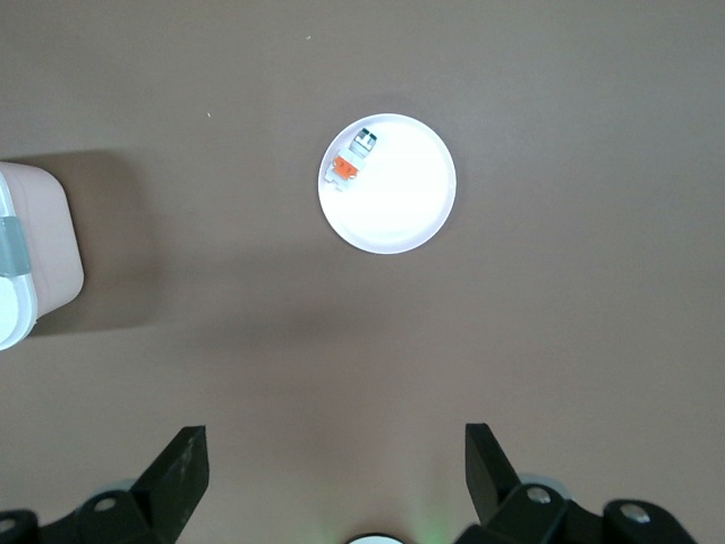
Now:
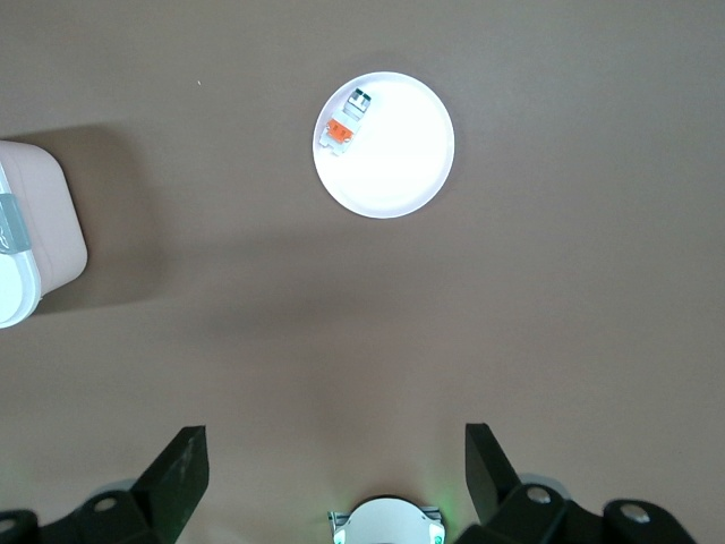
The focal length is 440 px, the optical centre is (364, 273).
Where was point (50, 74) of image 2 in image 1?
[61, 99]
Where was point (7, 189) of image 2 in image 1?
[11, 212]
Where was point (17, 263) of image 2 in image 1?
[15, 286]
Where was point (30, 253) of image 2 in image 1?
[29, 276]
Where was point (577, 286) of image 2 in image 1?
[570, 326]
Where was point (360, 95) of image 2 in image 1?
[367, 135]
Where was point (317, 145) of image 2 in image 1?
[322, 180]
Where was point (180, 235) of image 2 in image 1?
[180, 262]
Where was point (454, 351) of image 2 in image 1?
[449, 387]
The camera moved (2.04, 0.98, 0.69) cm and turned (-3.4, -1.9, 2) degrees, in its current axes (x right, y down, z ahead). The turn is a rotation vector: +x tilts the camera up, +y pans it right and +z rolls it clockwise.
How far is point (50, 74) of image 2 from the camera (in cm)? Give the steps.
Match in image 1: (61, 99)
Lens distortion: small
Corrected for the turn = (61, 99) rotated by (3.4, 1.9, -2) degrees = (69, 83)
Parallax in x = 69 − 50 = 19 px
Pixels from centre = 69 − 364 = -295 px
Depth = (focal length × move right − pixels from centre × move ahead) ÷ parallax = (440 × 2.04 − (-295) × 0.69) ÷ 19 = (897.6 − (-203.55)) ÷ 19 = 1101.15 ÷ 19 = 58.0 cm
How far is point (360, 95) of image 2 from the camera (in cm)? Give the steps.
Match in image 1: (367, 135)
Lens distortion: small
Corrected for the turn = (367, 135) rotated by (3.4, 1.9, -2) degrees = (376, 105)
Parallax in x = 376 − 360 = 16 px
Pixels from centre = 376 − 364 = 12 px
Depth = (focal length × move right − pixels from centre × move ahead) ÷ parallax = (440 × 2.04 − 12 × 0.69) ÷ 16 = (897.6 − 8.28) ÷ 16 = 889.32 ÷ 16 = 55.6 cm
